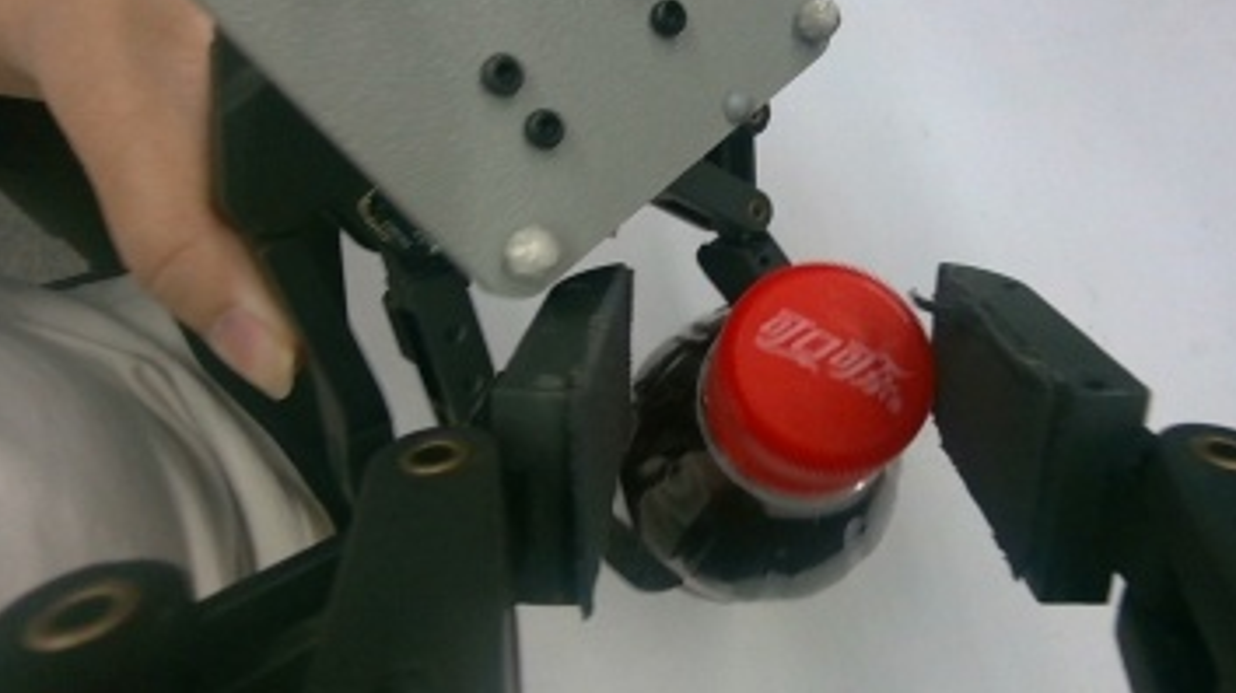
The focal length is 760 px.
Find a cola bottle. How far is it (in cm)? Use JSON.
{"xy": [779, 393], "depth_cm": 9.1}
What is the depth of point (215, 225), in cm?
10.2
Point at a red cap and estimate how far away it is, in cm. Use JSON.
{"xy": [821, 376], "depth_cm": 9.2}
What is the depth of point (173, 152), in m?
0.10
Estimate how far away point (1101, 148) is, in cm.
36.6
